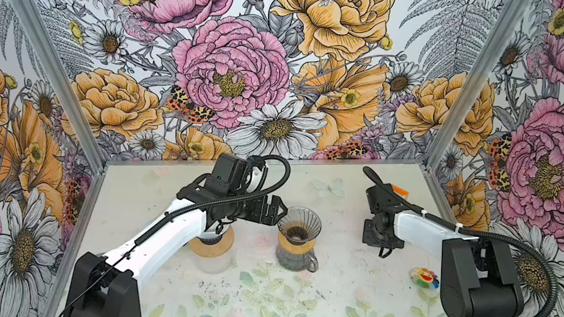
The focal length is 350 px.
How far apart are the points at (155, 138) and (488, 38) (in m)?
1.031
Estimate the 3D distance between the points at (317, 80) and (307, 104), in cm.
8.9
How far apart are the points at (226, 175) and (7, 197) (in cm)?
54.4
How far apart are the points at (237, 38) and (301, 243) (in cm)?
57.6
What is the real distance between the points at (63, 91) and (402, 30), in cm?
96.5
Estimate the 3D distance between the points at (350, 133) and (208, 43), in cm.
55.1
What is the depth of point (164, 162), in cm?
128.8
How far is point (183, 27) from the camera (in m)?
0.916
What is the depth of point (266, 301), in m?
0.915
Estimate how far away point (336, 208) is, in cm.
111.7
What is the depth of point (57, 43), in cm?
94.4
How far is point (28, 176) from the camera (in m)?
0.886
